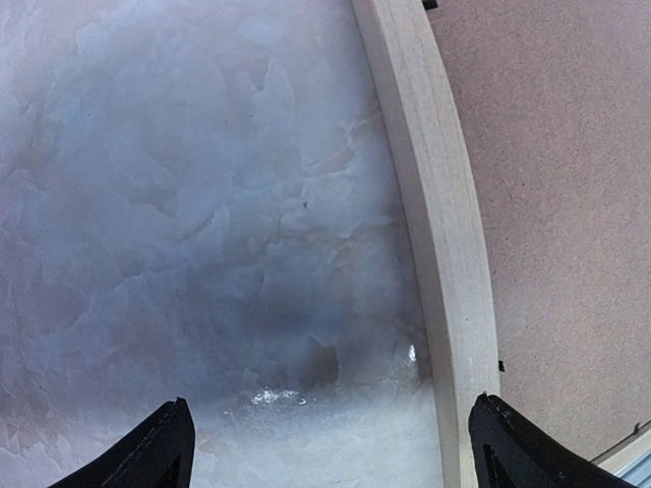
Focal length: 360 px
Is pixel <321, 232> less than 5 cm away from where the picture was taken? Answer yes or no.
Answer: no
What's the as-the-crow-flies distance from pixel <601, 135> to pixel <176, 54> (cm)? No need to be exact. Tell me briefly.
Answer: About 18 cm.
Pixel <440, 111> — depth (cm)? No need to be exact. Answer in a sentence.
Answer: It's 10 cm away.
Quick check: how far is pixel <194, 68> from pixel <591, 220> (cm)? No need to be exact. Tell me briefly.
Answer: Straight line: 17 cm.
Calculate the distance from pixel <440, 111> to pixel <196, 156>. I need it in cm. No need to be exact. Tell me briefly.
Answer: approx 9 cm
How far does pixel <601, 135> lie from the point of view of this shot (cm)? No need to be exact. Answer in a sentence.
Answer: It's about 12 cm away.
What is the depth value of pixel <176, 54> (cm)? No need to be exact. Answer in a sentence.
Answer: It's roughly 12 cm from the lens.
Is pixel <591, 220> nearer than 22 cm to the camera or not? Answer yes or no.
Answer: yes
